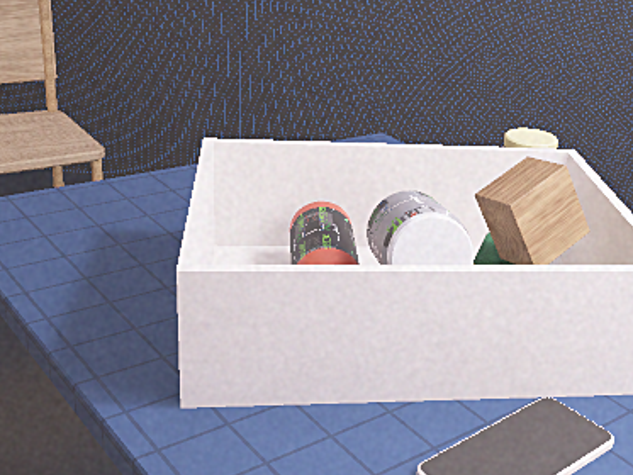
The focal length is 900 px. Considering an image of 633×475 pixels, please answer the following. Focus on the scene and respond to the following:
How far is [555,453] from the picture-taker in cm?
66.9

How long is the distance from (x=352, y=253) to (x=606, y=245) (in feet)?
0.811

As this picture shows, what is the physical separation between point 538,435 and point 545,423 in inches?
0.70

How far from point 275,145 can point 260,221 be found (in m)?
0.088

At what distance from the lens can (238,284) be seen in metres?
0.691

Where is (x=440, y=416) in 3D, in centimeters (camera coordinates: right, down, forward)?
(9.9, 14.5, 72.6)

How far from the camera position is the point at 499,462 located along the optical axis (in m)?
0.661

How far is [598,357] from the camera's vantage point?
73.7cm

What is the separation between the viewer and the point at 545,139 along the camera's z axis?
39.78 inches

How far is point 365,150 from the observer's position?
3.141ft

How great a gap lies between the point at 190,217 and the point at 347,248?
6.32 inches

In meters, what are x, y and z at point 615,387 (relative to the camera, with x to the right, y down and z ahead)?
(0.255, 0.130, 0.751)

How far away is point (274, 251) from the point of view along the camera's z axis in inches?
38.83

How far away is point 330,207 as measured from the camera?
0.936 m

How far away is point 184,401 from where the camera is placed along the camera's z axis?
73.2cm

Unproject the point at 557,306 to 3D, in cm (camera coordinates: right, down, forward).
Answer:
(19.4, 5.6, 71.4)
